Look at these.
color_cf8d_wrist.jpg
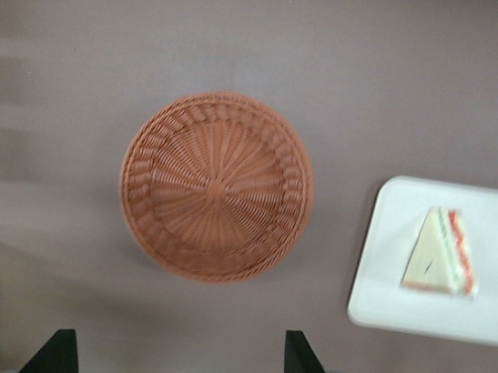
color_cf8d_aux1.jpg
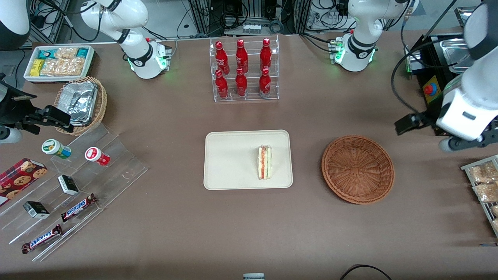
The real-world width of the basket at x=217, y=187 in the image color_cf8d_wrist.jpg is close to twenty-nine centimetres.
